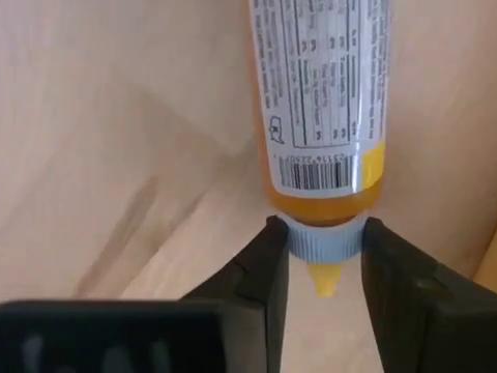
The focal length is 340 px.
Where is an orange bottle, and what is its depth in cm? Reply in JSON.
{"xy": [312, 93], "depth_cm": 7.6}
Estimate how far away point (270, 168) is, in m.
0.090
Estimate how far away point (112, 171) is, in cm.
11.7
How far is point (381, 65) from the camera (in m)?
0.078
